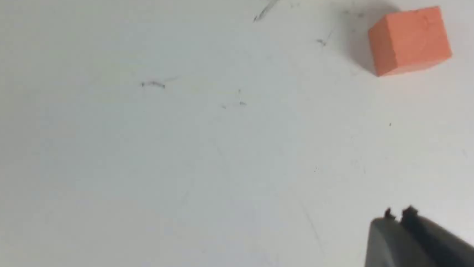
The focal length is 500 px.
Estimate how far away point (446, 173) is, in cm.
34.4
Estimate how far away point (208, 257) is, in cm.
34.0
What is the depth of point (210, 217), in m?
0.342
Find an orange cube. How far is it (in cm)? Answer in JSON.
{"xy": [410, 45], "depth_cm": 31.6}
